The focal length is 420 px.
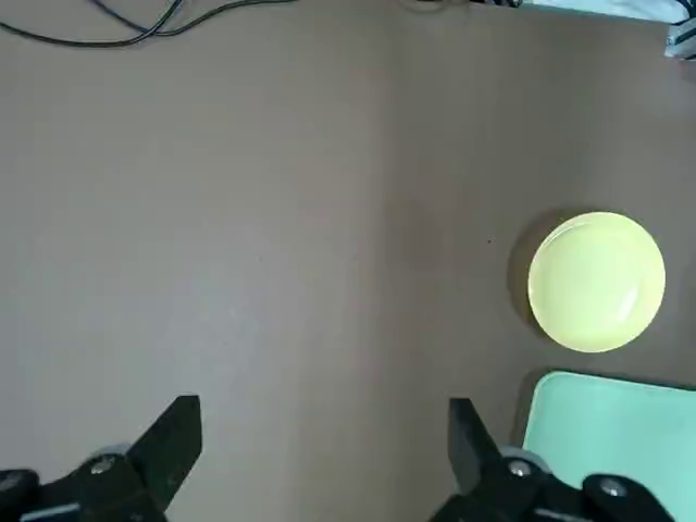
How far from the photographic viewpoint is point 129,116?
1.710 feet

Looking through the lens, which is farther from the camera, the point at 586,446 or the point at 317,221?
the point at 586,446

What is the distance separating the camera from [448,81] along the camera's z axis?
535 mm

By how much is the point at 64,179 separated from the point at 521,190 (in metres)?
0.583

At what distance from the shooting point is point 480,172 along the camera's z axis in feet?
1.793

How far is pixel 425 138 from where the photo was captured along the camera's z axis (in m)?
0.540

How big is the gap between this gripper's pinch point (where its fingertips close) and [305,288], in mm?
397

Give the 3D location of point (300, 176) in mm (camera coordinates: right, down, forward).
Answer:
(-62, -115, 537)

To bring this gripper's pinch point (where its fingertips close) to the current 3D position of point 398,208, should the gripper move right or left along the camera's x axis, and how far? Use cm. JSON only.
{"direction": "right", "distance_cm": 7.1}

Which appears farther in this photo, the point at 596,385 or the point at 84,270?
the point at 596,385

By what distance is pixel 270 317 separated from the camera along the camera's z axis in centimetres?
55.0

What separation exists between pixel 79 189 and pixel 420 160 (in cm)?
43.2

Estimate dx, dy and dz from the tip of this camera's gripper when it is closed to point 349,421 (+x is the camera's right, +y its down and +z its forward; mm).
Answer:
(8, 157, 411)

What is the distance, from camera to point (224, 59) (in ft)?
1.708

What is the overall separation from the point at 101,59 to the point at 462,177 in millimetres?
474

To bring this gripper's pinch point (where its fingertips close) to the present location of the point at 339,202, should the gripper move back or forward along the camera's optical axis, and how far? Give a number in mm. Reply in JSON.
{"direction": "forward", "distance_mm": 386}

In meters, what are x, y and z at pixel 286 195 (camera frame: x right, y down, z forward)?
(-0.081, -0.091, 0.538)

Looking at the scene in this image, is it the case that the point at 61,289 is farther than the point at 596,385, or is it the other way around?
the point at 596,385

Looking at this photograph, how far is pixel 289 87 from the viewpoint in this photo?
527 mm

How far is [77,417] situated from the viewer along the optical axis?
550 millimetres

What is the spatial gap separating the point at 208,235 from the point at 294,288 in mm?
129

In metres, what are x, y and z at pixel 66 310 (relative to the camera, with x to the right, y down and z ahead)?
(-0.364, 0.056, 0.538)

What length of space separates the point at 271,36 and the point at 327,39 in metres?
0.070

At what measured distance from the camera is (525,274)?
0.561m

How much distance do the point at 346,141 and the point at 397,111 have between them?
0.248 feet
